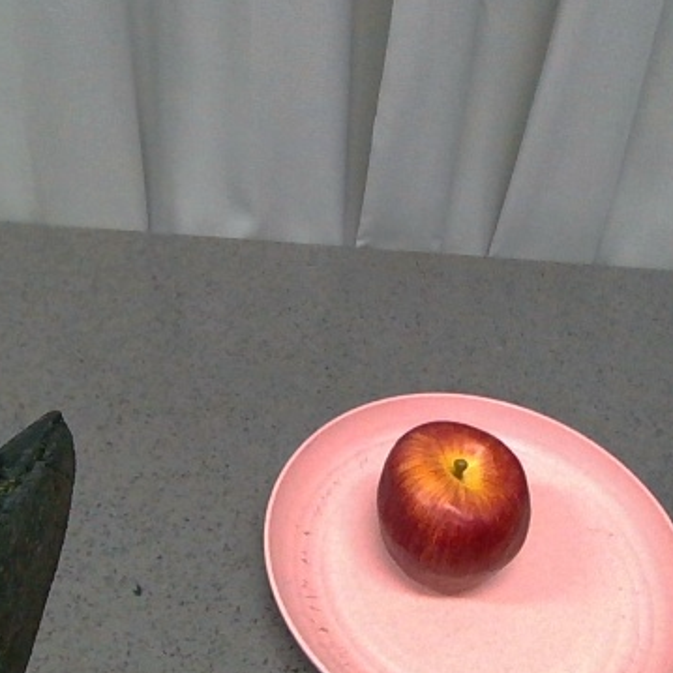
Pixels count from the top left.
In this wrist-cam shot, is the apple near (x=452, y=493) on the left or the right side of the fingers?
From what I can see, right.
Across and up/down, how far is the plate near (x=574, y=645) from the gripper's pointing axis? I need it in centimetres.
Shift 12.3 cm to the right and 26.9 cm down.
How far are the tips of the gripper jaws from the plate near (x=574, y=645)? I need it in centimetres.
I estimate 33.4 cm.
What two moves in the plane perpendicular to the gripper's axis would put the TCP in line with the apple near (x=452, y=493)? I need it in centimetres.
The alignment correction needed for the apple near (x=452, y=493) in the gripper's frame is 6.1 cm to the right and 19.7 cm down.
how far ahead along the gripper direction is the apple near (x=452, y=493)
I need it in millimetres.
189 mm in the pointing direction.
